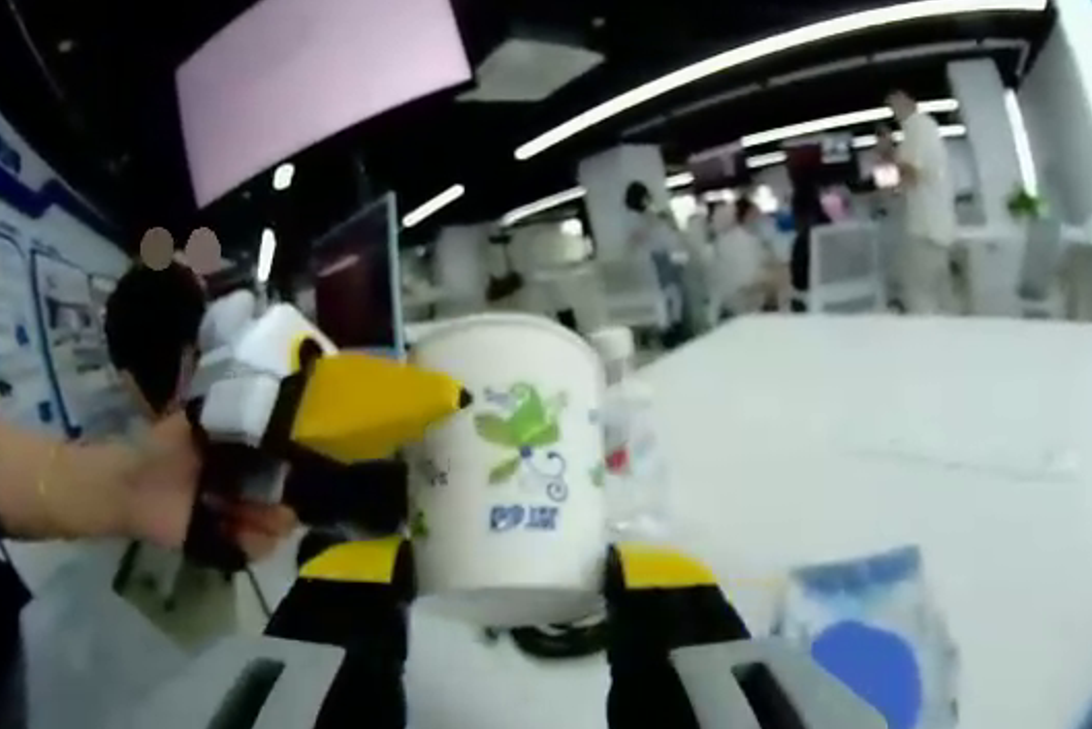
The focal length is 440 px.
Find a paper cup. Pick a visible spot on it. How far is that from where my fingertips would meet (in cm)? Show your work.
Where the fingertips would meet: at (538, 529), depth ≈ 12.8 cm
Paper cup: at (506, 482), depth ≈ 9.8 cm
Ahead = object depth − fingertip depth = 9.8 − 12.8 = -3.0 cm
Right of the fingertips ≈ -1.0 cm
Down from the fingertips ≈ -2.5 cm
Total distance = √(ahead² + right² + down²) = √((-3.0)² + (-1.0)² + (-2.5)²) = 4.0 cm
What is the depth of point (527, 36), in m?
2.37
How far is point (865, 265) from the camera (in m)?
1.64
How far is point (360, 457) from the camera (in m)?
0.11
